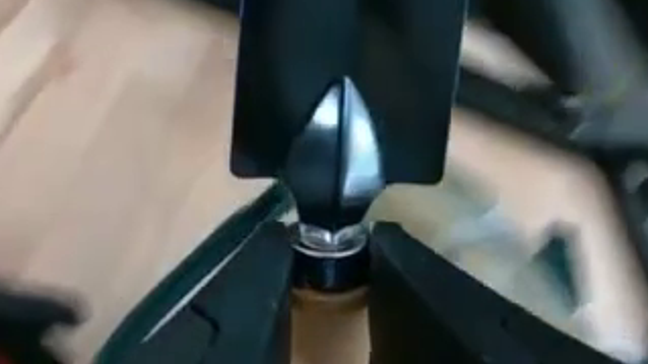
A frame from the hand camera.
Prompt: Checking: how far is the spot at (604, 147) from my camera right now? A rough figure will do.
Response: Looks like 67 cm.

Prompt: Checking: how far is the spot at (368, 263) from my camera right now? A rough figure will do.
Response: Looks like 10 cm.

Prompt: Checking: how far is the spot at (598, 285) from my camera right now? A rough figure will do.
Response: Looks like 54 cm.

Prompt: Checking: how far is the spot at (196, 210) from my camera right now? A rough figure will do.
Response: Looks like 41 cm.

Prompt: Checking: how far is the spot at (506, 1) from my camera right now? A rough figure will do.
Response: Looks like 17 cm.

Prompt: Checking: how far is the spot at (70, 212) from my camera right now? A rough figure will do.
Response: Looks like 37 cm.

